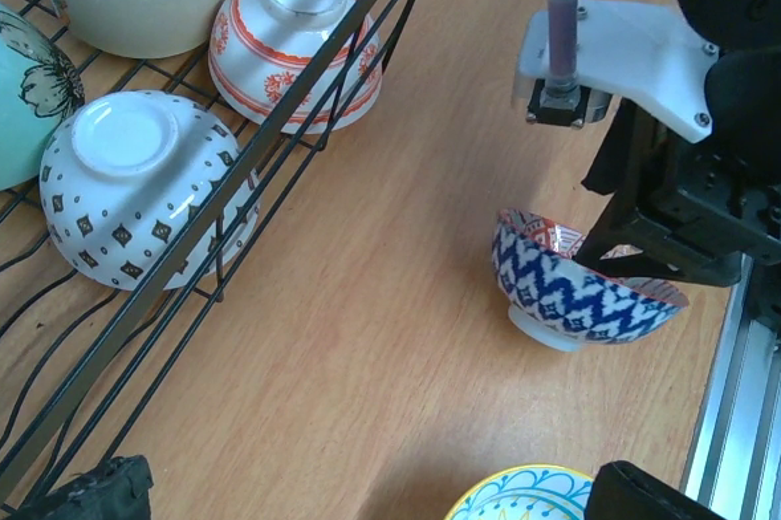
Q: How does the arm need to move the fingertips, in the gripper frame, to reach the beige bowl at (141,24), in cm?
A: left by 14.0 / up by 8.9 / forward by 27.8
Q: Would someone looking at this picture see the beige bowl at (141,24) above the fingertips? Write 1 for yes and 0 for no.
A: 1
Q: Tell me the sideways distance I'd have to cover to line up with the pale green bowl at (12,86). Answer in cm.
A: left by 18.5
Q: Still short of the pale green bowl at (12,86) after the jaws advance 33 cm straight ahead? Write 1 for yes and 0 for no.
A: 0
